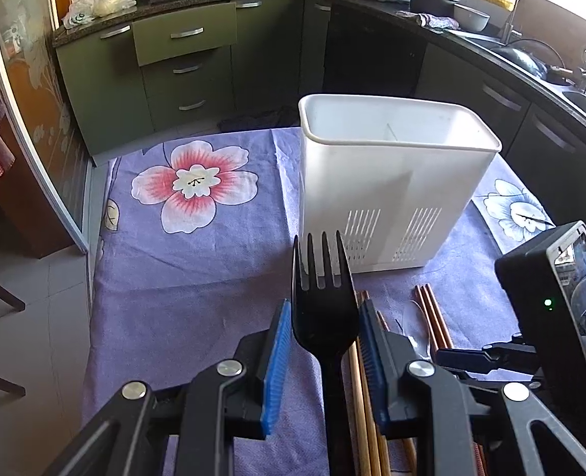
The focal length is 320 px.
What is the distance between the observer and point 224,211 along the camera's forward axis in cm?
35.2

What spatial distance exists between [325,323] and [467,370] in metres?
0.16

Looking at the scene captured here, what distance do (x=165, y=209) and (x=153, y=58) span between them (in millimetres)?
1208

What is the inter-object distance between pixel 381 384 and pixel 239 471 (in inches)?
7.54

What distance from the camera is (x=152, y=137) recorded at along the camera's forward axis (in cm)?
158.9

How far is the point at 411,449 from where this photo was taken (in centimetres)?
19.5

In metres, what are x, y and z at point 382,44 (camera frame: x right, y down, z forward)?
(0.315, -0.715, 0.964)

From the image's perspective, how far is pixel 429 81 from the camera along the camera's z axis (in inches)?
33.69

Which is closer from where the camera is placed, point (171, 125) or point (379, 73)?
point (379, 73)

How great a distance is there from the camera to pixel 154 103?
142.7cm

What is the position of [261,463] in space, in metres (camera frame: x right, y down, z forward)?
(-0.028, 0.171, 0.193)

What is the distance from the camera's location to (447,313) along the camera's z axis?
0.900 feet

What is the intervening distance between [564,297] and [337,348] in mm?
95

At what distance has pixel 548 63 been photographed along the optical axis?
2.336 ft

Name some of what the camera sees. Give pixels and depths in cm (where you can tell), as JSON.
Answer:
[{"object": "white slotted utensil caddy", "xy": [393, 184], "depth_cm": 20.3}, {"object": "black plastic fork", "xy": [327, 276]}]

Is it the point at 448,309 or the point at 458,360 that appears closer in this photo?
the point at 458,360

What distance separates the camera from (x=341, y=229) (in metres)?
0.24

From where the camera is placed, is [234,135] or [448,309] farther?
[234,135]
